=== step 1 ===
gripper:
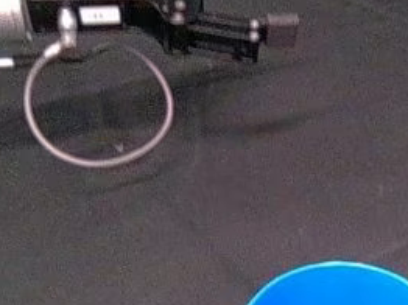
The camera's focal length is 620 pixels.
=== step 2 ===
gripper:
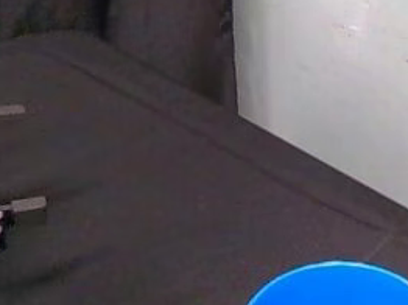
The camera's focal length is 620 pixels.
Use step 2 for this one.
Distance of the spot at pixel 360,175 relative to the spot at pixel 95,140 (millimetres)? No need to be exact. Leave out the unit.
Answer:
464
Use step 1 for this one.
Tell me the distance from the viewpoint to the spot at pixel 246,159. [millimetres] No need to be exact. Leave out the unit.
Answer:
400
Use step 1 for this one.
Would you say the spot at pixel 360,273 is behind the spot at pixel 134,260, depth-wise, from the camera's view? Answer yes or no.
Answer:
No.
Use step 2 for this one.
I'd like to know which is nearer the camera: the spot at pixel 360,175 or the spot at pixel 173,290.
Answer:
spot at pixel 173,290
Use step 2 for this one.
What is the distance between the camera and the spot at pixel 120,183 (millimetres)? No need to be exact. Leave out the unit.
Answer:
554
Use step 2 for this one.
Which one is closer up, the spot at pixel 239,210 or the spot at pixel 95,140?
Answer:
spot at pixel 239,210
